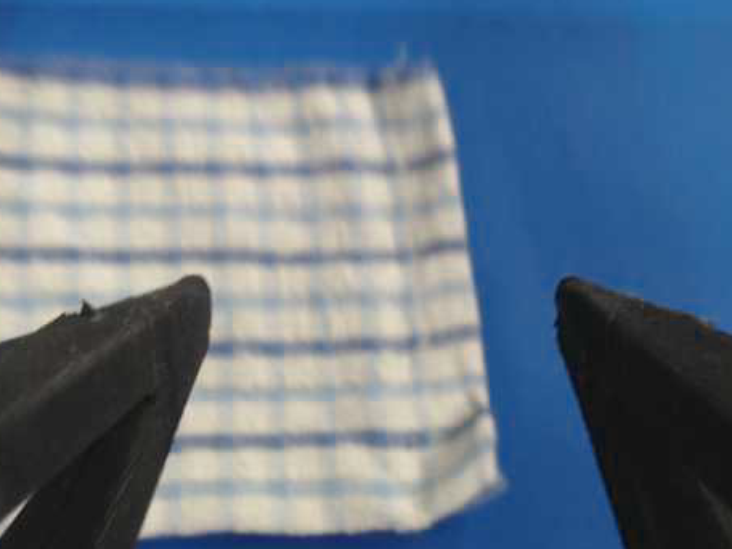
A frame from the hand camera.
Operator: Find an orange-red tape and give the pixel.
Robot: The camera can't see the orange-red tape from here.
Operator: Between pixel x=631, y=190 and the towel at x=195, y=207, how far is it? (Unit: mm) Tell me briefly.
Robot: I'd say 136 mm.
